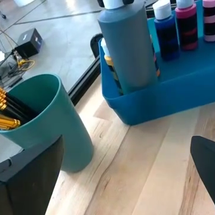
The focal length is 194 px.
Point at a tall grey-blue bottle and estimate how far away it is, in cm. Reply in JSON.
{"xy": [126, 44], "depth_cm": 20.1}
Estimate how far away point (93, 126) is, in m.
0.32
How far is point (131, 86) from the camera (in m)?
0.24
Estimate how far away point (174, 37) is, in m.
0.33
